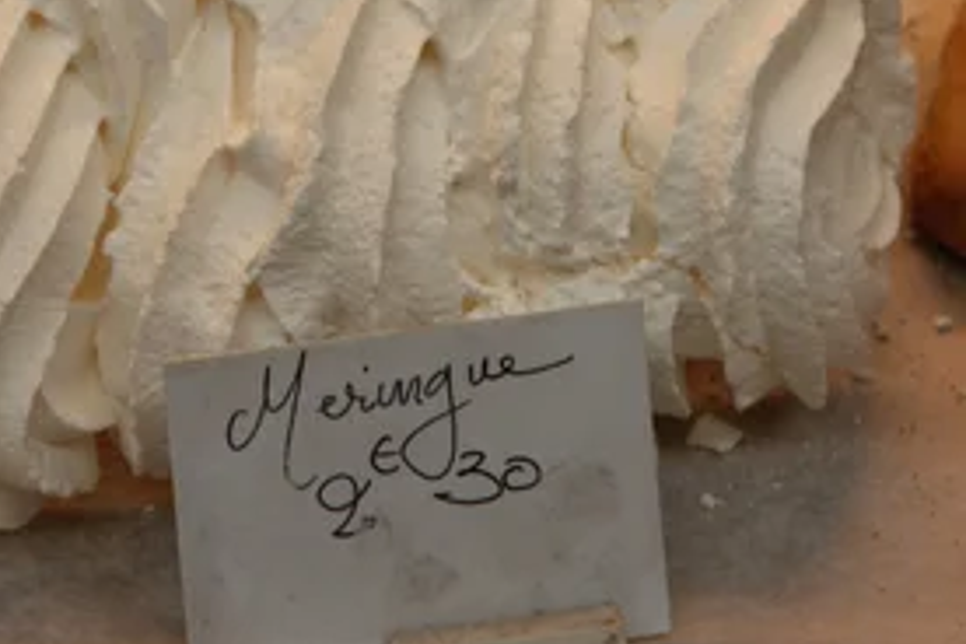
the white paper label distance from viewpoint (m): 0.598
sensor-to-spot at (887, 400) distance (m): 0.642
the spot at (449, 351) observed depth (m): 0.598
